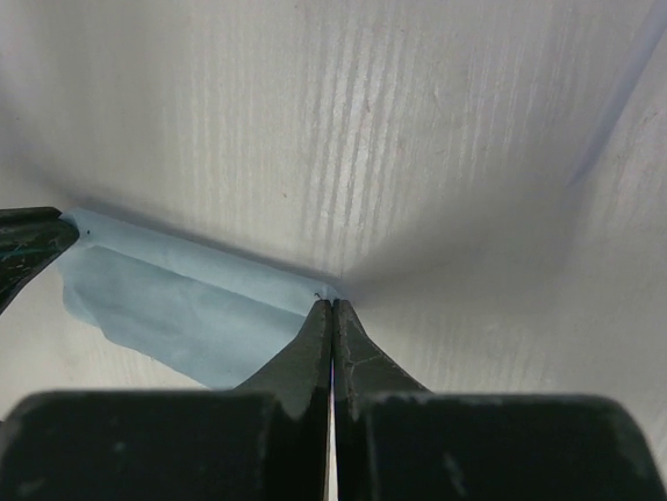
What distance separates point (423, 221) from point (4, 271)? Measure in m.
I'd say 0.15 metres.
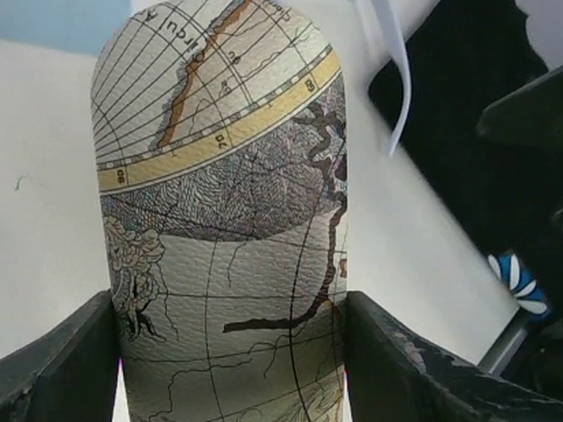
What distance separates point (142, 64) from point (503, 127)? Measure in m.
I'd say 0.19 metres.
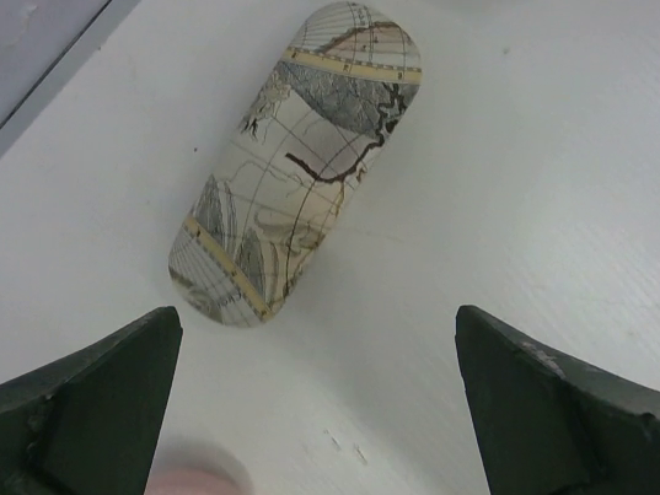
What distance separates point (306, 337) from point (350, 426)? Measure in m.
I'd say 0.05 metres.
